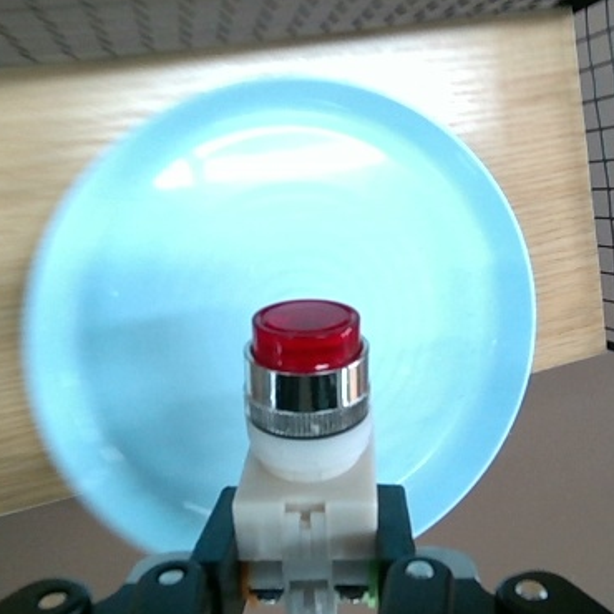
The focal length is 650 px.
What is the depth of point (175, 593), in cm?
11.2
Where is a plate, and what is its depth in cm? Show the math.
Pixel: (276, 190)
Edge pixels: (22, 329), (533, 291)
Size in the image = sqrt((533 - 22)^2 + (329 - 291)^2) = 512 px
Real size ≈ 19.1 cm
Distance = focal length * real size / size in the image = 650 * 19.1 / 512 = 24.2 cm
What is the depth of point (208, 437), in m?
0.25
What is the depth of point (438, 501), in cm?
26.9
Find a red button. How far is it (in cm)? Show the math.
Pixel: (306, 336)
Edge pixels: (253, 336), (360, 336)
Size in the image = 360 - 253 = 107 px
Real size ≈ 2.3 cm
Distance = focal length * real size / size in the image = 650 * 2.3 / 107 = 14.0 cm
